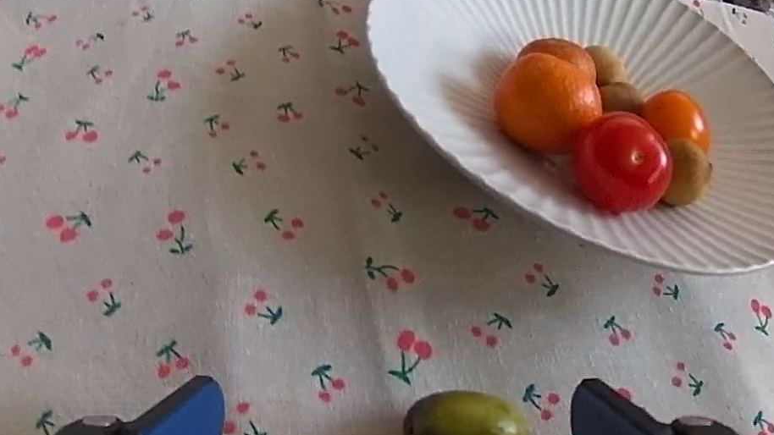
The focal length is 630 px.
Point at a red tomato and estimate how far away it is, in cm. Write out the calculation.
Pixel: (619, 156)
Opposite edges: (585, 128), (658, 201)
Span in the image = √((658 - 585)² + (201 - 128)²) = 103 px
Actual span ≈ 3.7 cm
Depth = focal length × actual span / span in the image = 630 × 3.7 / 103 = 22.6 cm
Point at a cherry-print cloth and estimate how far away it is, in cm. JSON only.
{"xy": [17, 209], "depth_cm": 20.8}
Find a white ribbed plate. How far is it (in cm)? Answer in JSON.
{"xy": [450, 19], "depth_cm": 28.1}
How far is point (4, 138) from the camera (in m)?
0.23
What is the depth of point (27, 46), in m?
0.26
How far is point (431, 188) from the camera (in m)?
0.25
